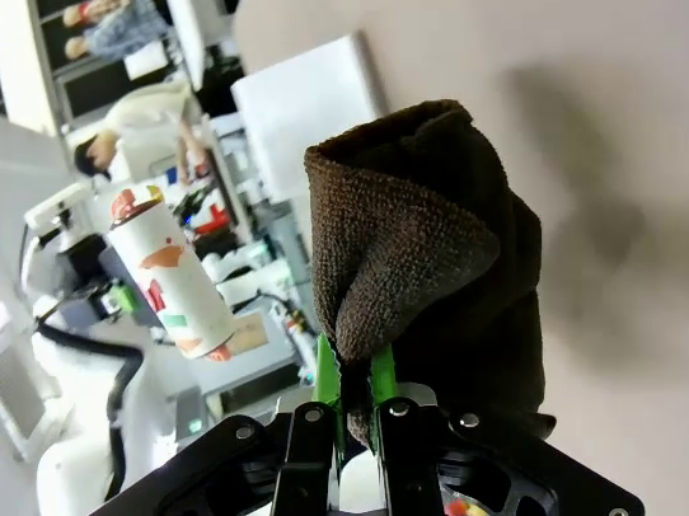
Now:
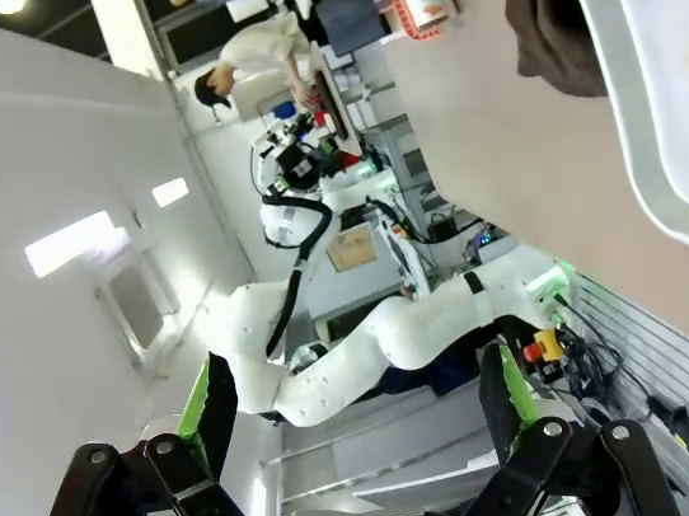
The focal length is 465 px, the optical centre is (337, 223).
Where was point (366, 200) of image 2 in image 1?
[257, 293]
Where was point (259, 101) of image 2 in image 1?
[153, 162]
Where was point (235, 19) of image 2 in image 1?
[131, 76]
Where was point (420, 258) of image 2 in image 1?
[312, 350]
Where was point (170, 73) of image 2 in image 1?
[64, 127]
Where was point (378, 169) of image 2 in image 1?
[271, 257]
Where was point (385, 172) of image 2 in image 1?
[279, 262]
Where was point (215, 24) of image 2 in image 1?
[111, 80]
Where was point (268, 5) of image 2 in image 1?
[168, 62]
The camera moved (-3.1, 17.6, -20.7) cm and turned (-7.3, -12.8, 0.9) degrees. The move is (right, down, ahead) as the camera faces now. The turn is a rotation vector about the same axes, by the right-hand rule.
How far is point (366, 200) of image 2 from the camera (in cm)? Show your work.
Match in image 1: (257, 293)
Lens distortion: small
Without the rotation = (257, 293) rotated by (7.3, 12.8, -0.9) degrees = (363, 233)
Shift in y = 233 - 200 = 33 px
Pixels from centre = 233 - 223 = 10 px
Depth = (focal length × move down - pixels from centre × move ahead) / shift = (465 × 17.6 - 10 × (-20.7)) / 33 = (8184 - (-207)) / 33 = 8391 / 33 = 254.3 cm
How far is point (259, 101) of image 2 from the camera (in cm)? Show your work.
Match in image 1: (153, 162)
Lens distortion: too large to triangulate
Depth ≈ 511.8 cm
